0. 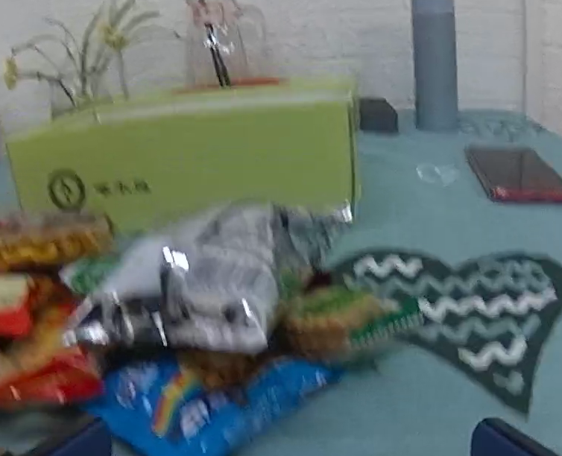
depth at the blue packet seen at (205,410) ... 197 mm
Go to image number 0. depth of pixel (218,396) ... 203 mm
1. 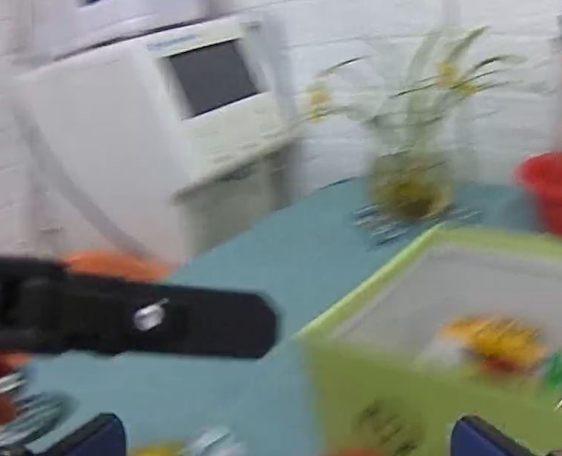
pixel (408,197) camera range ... 647 mm
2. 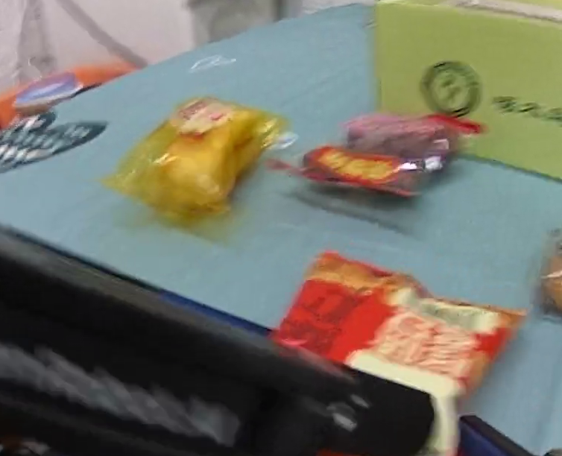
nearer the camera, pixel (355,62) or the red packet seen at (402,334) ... the red packet seen at (402,334)
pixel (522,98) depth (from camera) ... 292 mm
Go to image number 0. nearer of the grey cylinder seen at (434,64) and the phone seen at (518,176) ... the phone
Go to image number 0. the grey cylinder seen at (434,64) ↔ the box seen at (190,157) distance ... 431 mm
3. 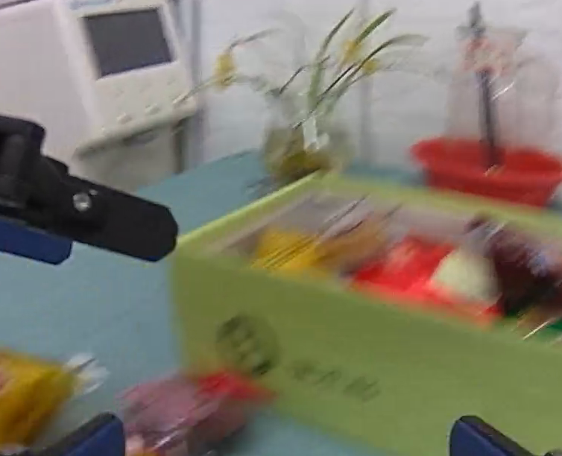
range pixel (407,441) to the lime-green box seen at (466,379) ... 51 mm
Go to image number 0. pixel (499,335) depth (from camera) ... 263 mm
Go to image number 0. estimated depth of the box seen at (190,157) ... 409 mm
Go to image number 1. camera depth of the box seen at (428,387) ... 245 mm
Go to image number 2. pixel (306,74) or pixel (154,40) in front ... pixel (306,74)
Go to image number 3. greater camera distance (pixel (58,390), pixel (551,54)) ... pixel (551,54)
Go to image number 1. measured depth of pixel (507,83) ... 663 mm
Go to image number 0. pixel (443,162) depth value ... 564 mm
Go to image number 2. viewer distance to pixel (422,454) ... 126 mm
